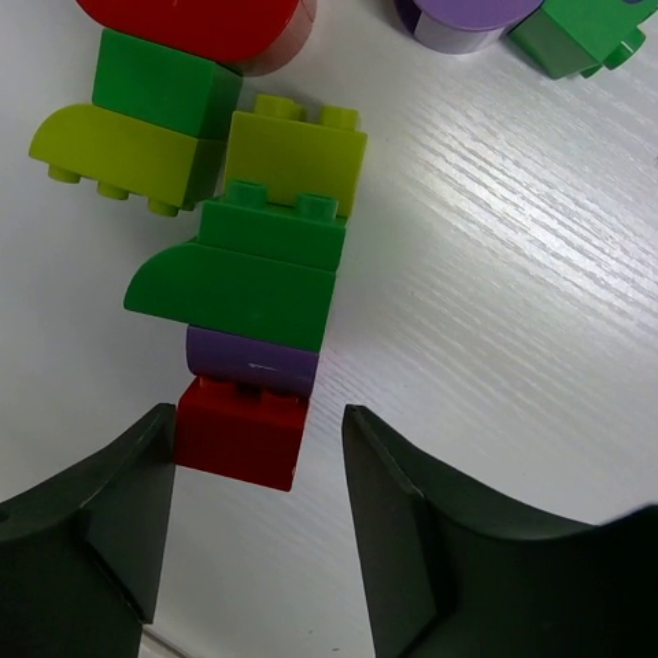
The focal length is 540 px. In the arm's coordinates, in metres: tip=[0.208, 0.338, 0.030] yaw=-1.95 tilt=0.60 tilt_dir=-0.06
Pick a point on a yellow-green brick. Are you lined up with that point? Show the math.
Yellow-green brick: at (296, 156)
Where the gripper would land if it went straight down: (258, 413)
Offset right in the picture: about 0.010 m
Offset up in the picture: about 0.067 m
Picture right, in the arm's axes = (cos(yaw), sin(yaw)) = (cos(-1.95), sin(-1.95)) = (-0.370, -0.929)
Picture up, in the arm's axes = (-sin(yaw), cos(yaw)) = (0.929, -0.370)
Move = offset right * picture right + offset up * picture up = 0.010 * (-0.370, -0.929) + 0.067 * (0.929, -0.370) = (0.059, -0.034) m
New position = tip + move = (0.208, 0.338) + (0.059, -0.034) = (0.267, 0.304) m
Distance to move = sqrt(0.059^2 + (-0.034)^2) = 0.068 m
Lined up (within 0.02 m)? 0.068 >= 0.02, so no
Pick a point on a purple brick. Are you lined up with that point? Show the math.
Purple brick: at (229, 357)
Where the gripper would land if it went straight down: (258, 413)
Offset right in the picture: about -0.003 m
Offset up in the picture: about 0.023 m
Picture right, in the arm's axes = (cos(yaw), sin(yaw)) = (cos(-1.95), sin(-1.95)) = (-0.370, -0.929)
Picture up, in the arm's axes = (-sin(yaw), cos(yaw)) = (0.929, -0.370)
Move = offset right * picture right + offset up * picture up = -0.003 * (-0.370, -0.929) + 0.023 * (0.929, -0.370) = (0.022, -0.006) m
New position = tip + move = (0.208, 0.338) + (0.022, -0.006) = (0.230, 0.332) m
Distance to move = sqrt(0.022^2 + (-0.006)^2) = 0.023 m
Lined up (within 0.02 m)? 0.023 >= 0.02, so no
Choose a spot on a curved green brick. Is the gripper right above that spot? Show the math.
Curved green brick: at (246, 295)
Where the gripper would land if it went straight down: (258, 413)
Offset right in the picture: about 0.001 m
Offset up in the picture: about 0.037 m
Picture right, in the arm's axes = (cos(yaw), sin(yaw)) = (cos(-1.95), sin(-1.95)) = (-0.370, -0.929)
Picture up, in the arm's axes = (-sin(yaw), cos(yaw)) = (0.929, -0.370)
Move = offset right * picture right + offset up * picture up = 0.001 * (-0.370, -0.929) + 0.037 * (0.929, -0.370) = (0.034, -0.015) m
New position = tip + move = (0.208, 0.338) + (0.034, -0.015) = (0.242, 0.323) m
Distance to move = sqrt(0.034^2 + (-0.015)^2) = 0.037 m
Lined up (within 0.02 m)? 0.037 >= 0.02, so no
